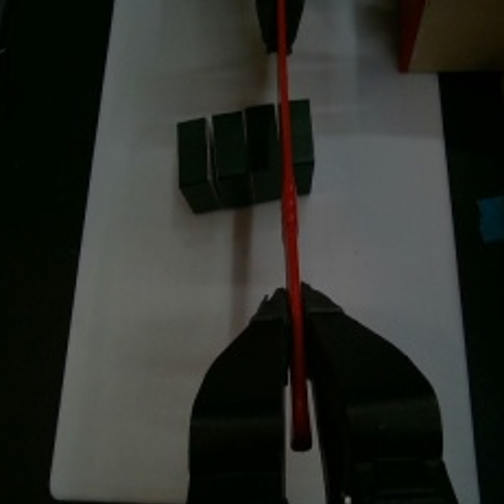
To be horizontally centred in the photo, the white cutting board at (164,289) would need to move right.
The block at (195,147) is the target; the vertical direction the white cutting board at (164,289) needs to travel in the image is up.
